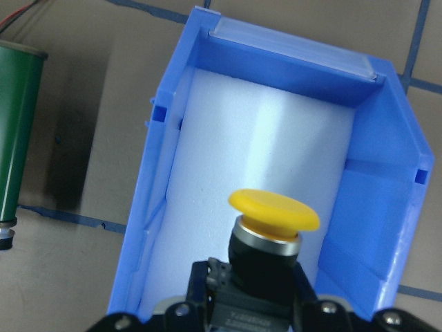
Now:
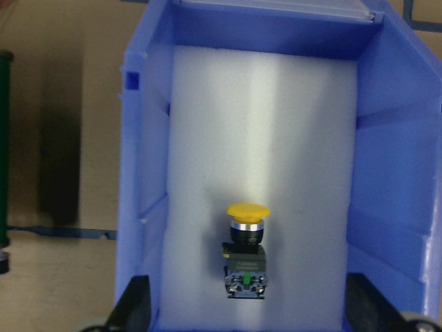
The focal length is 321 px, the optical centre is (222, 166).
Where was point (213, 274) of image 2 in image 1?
hidden
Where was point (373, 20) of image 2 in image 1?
[375, 80]
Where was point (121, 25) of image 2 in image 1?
[149, 37]
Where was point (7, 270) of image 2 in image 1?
[11, 246]
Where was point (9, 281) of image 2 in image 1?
[6, 253]
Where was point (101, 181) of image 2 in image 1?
[107, 176]
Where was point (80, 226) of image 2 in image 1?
[80, 213]
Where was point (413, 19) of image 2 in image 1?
[412, 76]
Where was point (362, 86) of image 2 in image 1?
[355, 133]
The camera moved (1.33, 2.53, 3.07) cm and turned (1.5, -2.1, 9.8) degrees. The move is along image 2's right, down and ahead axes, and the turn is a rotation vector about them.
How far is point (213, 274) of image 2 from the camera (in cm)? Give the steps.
Match in image 1: hidden, so can't triangulate
Depth by eye: about 30.8 cm
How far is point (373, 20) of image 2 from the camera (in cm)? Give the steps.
Match in image 1: (375, 80)
Lens distortion: small
Without the rotation = (375, 80) rotated by (-1.5, 2.1, -9.8) degrees = (372, 62)
Parallax in y = 62 - 20 = 42 px
Pixels from centre = 62 - 166 = -104 px
Depth = (focal length * move down - pixels from centre * move ahead) / parallax = (321 * 2.53 - (-104) * 3.07) / 42 = (812.13 - (-319.28)) / 42 = 1131.41 / 42 = 26.9 cm
